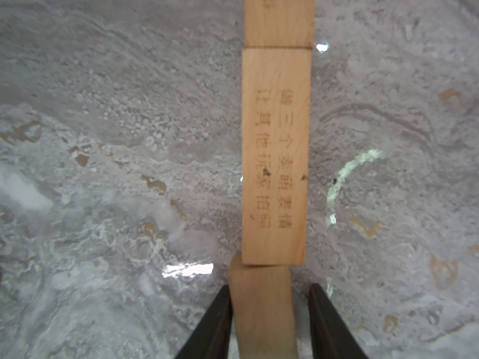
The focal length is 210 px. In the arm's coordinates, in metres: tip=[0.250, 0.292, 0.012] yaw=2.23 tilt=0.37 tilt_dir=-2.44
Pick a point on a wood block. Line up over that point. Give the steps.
Wood block: pixel (261, 317)
Spot straight below the gripper: (269, 296)
Error right in the image: about -0.003 m
Error up in the image: about 0.001 m
Image right, in the arm's axes = (cos(yaw), sin(yaw)) = (cos(2.23), sin(2.23)) = (-0.612, 0.790)
Image up, in the arm's axes = (-sin(yaw), cos(yaw)) = (-0.790, -0.612)
Move = error right * image right + error up * image up = -0.003 * (-0.612, 0.790) + 0.001 * (-0.790, -0.612) = (0.001, -0.003) m
Target = tip + move = (0.250, 0.292) + (0.001, -0.003) = (0.251, 0.289) m
Distance to move = sqrt(0.001^2 + (-0.003)^2) = 0.003 m
Lined up to begin with (within 0.02 m)? 0.003 < 0.02, so yes
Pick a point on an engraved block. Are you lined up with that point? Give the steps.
Engraved block: pixel (275, 159)
Spot straight below the gripper: (269, 296)
Error right in the image: about 0.002 m
Error up in the image: about 0.059 m
Image right, in the arm's axes = (cos(yaw), sin(yaw)) = (cos(2.23), sin(2.23)) = (-0.612, 0.790)
Image up, in the arm's axes = (-sin(yaw), cos(yaw)) = (-0.790, -0.612)
Move = error right * image right + error up * image up = 0.002 * (-0.612, 0.790) + 0.059 * (-0.790, -0.612) = (-0.048, -0.035) m
Target = tip + move = (0.250, 0.292) + (-0.048, -0.035) = (0.202, 0.257) m
Distance to move = sqrt((-0.048)^2 + (-0.035)^2) = 0.059 m
Lined up (within 0.02 m)? 0.059 >= 0.02, so no
